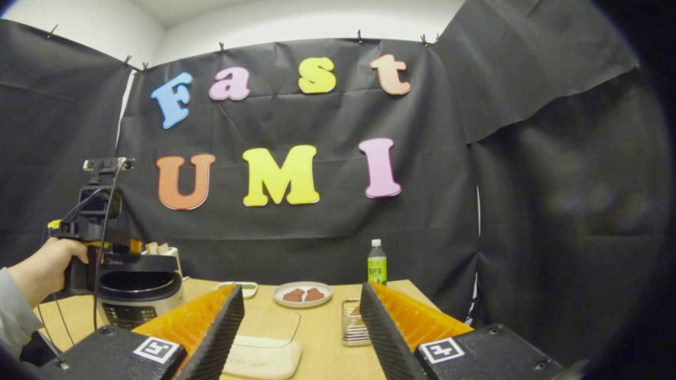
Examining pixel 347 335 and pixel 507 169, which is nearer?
pixel 347 335

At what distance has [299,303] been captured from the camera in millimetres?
685

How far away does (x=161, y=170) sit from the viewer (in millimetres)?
1041

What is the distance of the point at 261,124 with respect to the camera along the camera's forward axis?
1.16 metres

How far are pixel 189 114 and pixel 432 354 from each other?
1.46 meters

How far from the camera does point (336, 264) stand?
1062mm

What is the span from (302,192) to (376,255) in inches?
19.93

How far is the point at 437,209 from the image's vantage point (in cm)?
109.5

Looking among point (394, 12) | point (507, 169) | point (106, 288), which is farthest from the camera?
point (394, 12)

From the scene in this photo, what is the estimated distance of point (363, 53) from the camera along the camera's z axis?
1.28 metres

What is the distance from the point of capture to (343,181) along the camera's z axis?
1.13 m

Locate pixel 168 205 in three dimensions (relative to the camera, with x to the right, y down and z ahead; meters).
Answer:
(-0.846, 0.090, 1.032)

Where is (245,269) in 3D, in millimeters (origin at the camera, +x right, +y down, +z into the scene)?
(-417, 422, 1035)

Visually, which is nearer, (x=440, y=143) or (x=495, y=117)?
(x=495, y=117)

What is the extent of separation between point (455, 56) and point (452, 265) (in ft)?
4.00

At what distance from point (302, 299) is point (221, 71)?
1.40 metres

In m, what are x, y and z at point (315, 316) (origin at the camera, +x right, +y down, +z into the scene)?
(-0.051, 0.414, 0.633)

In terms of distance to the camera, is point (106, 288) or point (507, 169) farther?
point (507, 169)

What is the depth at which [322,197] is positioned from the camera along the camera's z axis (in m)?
1.12

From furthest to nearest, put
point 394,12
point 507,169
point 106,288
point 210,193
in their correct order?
point 394,12, point 210,193, point 507,169, point 106,288

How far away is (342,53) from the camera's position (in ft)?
4.15

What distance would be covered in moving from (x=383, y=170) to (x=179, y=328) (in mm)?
1102

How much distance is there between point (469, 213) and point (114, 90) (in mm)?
2164
